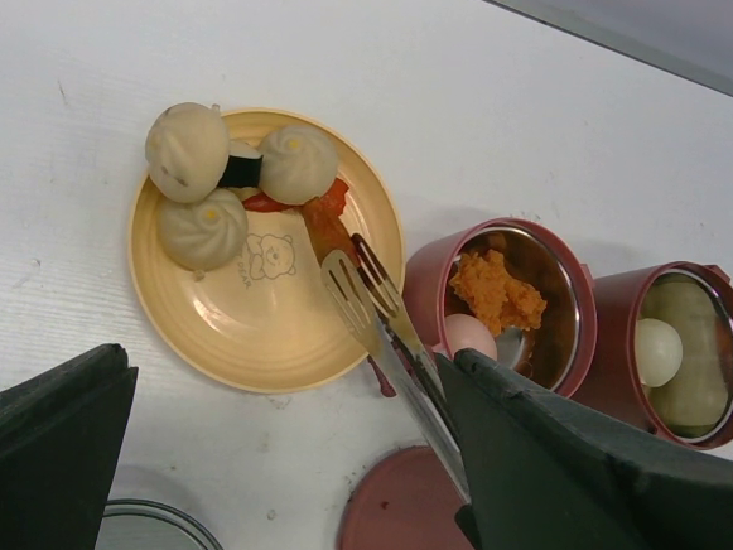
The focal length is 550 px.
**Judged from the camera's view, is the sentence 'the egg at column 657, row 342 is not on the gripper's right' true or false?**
false

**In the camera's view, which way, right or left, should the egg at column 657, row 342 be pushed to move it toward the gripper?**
left

